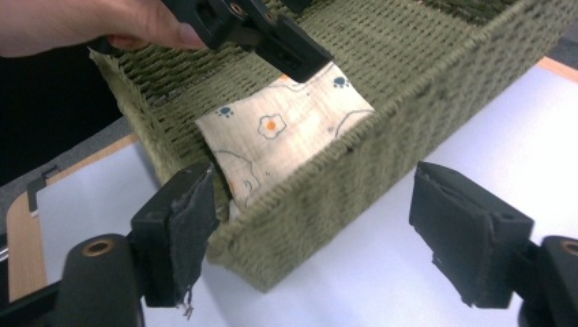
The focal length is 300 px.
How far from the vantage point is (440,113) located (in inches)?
8.07

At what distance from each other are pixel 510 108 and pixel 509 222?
27.6 cm

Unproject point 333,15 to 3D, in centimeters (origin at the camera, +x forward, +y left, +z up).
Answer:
(39.7, -6.0, 19.8)

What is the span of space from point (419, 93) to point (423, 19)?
26.5cm

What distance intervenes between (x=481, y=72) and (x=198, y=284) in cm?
26.0

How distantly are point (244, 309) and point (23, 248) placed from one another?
0.803ft

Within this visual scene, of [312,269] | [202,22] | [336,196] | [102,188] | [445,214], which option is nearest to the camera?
[445,214]

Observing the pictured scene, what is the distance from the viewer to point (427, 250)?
22.1 centimetres

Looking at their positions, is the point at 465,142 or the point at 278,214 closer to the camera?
the point at 278,214

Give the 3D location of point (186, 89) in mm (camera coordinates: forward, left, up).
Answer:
(362, 125, 91)

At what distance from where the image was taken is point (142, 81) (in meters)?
0.325

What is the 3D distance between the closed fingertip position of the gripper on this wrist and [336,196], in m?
0.072

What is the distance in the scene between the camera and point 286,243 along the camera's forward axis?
0.588 feet

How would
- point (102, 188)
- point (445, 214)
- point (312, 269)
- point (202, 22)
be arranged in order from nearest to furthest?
point (445, 214), point (202, 22), point (312, 269), point (102, 188)

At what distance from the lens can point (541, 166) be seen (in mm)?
242

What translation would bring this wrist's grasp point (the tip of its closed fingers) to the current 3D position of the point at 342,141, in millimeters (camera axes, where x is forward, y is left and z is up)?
(34, -18, 17)

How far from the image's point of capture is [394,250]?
0.225 metres

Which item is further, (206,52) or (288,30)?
(206,52)

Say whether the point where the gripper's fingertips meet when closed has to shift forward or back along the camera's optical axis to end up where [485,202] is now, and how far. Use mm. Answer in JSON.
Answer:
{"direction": "back", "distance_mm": 42}

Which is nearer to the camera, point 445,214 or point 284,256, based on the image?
point 445,214

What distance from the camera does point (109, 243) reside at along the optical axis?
6.4 cm

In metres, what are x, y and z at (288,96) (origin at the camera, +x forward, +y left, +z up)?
(0.296, 0.000, 0.067)

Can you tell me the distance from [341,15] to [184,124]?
250 mm

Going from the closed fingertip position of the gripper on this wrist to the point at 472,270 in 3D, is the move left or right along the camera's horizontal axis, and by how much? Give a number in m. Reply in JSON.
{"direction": "right", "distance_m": 0.035}

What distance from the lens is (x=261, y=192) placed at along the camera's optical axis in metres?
0.238

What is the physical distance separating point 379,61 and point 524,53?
0.133 meters

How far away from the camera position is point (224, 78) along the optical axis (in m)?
0.362
